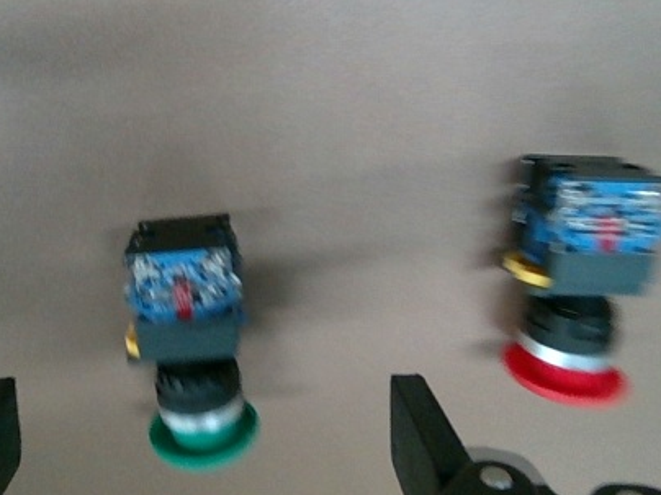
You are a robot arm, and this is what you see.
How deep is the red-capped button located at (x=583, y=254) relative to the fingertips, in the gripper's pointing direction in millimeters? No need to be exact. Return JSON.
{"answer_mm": 30}

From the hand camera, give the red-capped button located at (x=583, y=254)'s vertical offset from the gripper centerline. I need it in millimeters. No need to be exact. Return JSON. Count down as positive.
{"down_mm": -27}

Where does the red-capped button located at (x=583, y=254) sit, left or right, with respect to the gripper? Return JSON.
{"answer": "right"}

